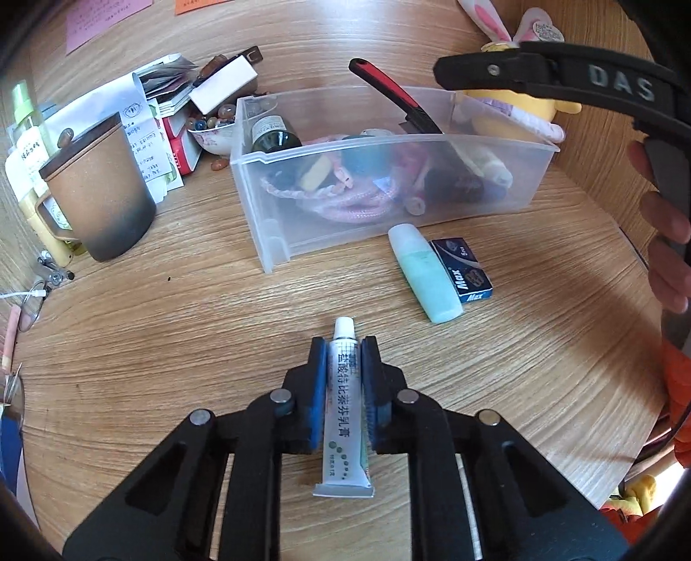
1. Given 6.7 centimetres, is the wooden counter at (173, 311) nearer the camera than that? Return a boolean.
False
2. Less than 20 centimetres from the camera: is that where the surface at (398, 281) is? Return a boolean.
True
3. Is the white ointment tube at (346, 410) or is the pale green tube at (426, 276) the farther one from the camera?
Between the pale green tube at (426, 276) and the white ointment tube at (346, 410), the one that lies farther from the camera is the pale green tube.
